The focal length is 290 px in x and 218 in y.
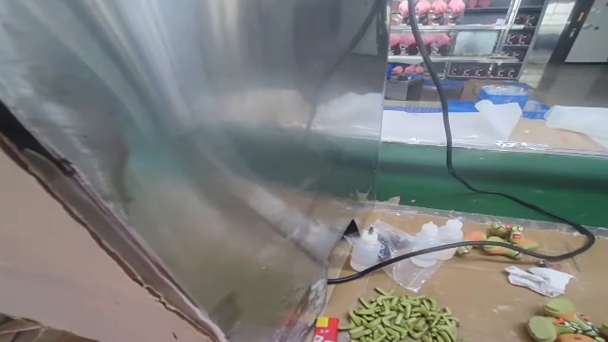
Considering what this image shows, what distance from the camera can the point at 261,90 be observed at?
40.2cm

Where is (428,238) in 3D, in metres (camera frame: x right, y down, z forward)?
(0.165, 0.117, 0.359)

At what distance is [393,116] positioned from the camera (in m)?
1.019

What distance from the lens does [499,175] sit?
621mm

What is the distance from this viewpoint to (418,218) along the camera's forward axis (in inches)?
19.09

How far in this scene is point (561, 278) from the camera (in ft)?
1.000

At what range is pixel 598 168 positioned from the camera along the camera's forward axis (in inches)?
25.09

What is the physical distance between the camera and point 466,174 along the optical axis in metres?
0.635

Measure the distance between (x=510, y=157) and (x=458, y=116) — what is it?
0.264 metres

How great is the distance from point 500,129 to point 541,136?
0.488ft

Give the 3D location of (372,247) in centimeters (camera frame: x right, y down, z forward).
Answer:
(9.0, 13.1, 36.0)

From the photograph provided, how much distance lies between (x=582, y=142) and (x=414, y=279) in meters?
0.863

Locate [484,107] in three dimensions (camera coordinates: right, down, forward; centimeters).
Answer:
(60.3, -27.8, 95.5)

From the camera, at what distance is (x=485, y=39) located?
14.534ft

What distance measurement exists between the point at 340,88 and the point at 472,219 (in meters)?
0.359

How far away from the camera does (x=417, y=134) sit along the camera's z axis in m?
0.909
